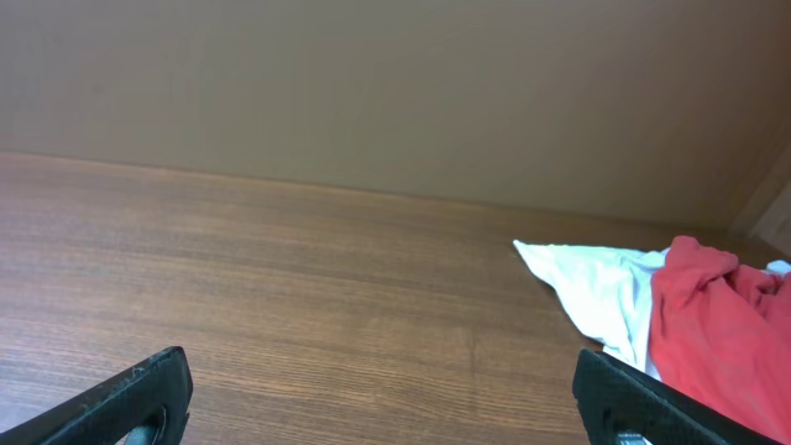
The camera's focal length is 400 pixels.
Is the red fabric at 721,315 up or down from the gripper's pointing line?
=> Down.
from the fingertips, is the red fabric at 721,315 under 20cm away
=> No.
